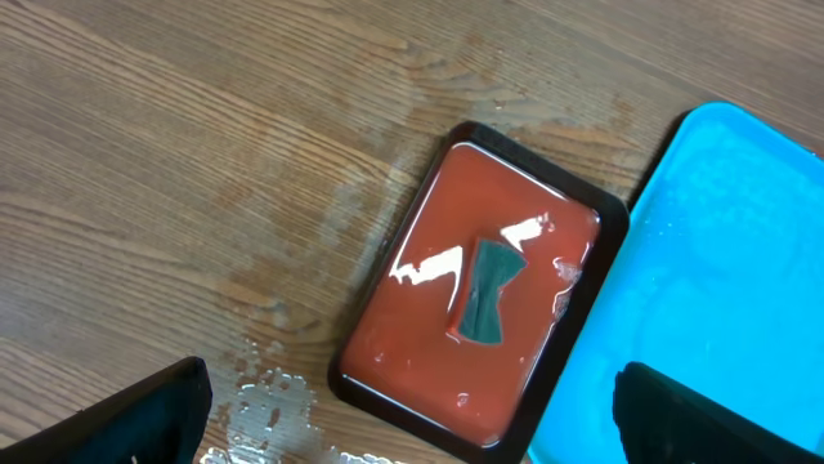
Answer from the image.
[INFO] fingertip plane to the red tray near (412, 337): 9.3 inches.
